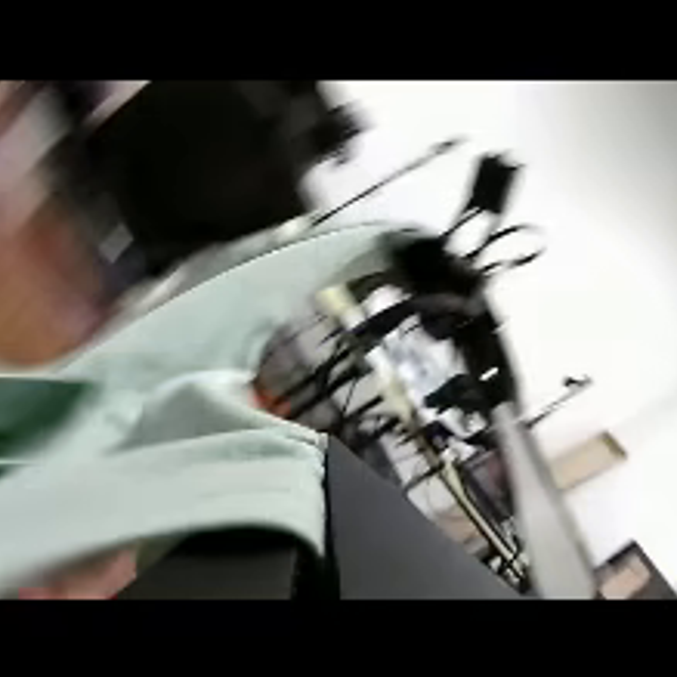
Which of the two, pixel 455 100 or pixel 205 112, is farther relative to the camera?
pixel 455 100

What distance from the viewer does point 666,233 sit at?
3890mm

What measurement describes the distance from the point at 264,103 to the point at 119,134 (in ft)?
1.05

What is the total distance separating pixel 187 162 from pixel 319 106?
1.031 feet

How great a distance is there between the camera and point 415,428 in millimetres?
2690

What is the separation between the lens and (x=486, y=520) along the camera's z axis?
2.75 metres

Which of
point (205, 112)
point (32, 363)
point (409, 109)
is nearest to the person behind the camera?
point (32, 363)

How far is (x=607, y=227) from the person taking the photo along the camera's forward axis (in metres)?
3.85

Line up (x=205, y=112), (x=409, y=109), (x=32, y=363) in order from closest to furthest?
(x=32, y=363) → (x=205, y=112) → (x=409, y=109)

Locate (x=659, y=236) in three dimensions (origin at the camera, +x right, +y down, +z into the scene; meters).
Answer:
(1.658, -0.527, 3.888)

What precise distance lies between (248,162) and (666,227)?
2.96 metres

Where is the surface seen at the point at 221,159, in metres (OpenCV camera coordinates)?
(-0.253, -0.386, 1.597)

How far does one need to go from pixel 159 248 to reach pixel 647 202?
2.99 metres

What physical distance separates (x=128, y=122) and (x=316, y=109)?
405 mm

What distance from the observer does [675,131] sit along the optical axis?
382.2 centimetres

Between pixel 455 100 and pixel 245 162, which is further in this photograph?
pixel 455 100

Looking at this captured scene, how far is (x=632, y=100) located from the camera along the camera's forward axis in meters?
3.77

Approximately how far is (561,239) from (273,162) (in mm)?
2552

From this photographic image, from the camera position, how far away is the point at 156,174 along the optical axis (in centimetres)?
160.6

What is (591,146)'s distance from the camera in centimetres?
378.2

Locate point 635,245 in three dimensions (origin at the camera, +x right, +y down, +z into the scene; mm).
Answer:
(1528, -478, 3878)

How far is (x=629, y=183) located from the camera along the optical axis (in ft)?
12.57

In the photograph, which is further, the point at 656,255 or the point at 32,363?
the point at 656,255
